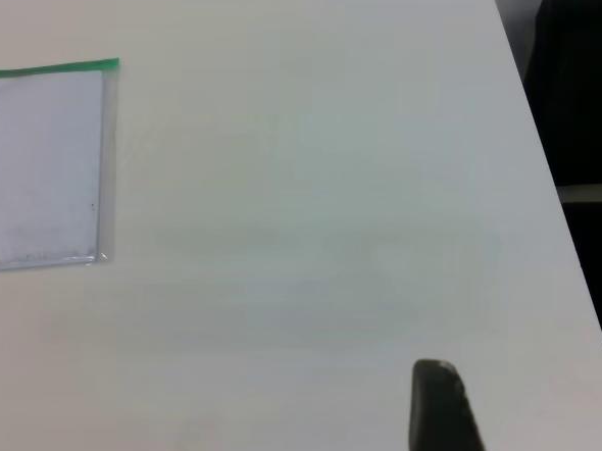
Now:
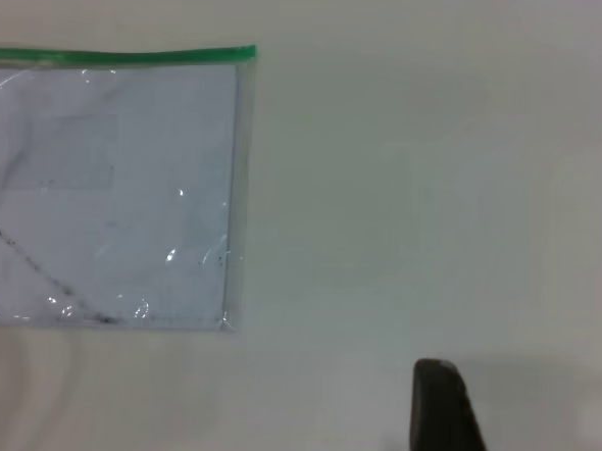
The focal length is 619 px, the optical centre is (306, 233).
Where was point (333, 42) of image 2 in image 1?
[183, 55]
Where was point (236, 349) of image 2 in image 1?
[109, 274]
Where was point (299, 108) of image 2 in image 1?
[158, 98]
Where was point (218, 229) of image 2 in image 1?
[90, 185]
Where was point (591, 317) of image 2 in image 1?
[402, 219]
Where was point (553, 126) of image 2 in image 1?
[356, 101]
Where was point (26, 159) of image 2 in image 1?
out of view
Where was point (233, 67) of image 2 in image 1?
[99, 73]
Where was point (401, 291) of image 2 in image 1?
[254, 216]
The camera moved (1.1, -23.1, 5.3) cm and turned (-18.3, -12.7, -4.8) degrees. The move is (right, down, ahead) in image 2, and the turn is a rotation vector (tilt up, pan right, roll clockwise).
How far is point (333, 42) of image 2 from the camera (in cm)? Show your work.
Same point in image 1: (183, 55)
Lens distortion: small
With the camera's turn undone = (183, 55) rotated by (18.3, 12.7, 4.8) degrees = (341, -190)
Disparity in y = -190 − 42 = -232 px
Pixels from centre = -190 − 233 = -423 px
Depth = (focal length × move down − pixels from centre × move ahead) / disparity = (619 × (-23.1) − (-423) × 5.3) / (-232) = (-14298.9 − (-2241.9)) / (-232) = -12057 / (-232) = 52.0 cm
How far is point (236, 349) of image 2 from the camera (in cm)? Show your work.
Same point in image 1: (109, 274)
Lens distortion: small
With the camera's turn undone = (109, 274) rotated by (18.3, 12.7, 4.8) degrees = (255, 64)
Disparity in y = 64 − 349 = -285 px
Pixels from centre = 64 − 233 = -169 px
Depth = (focal length × move down − pixels from centre × move ahead) / disparity = (619 × (-23.1) − (-169) × 5.3) / (-285) = (-14298.9 − (-895.7)) / (-285) = -13403.2 / (-285) = 47.0 cm
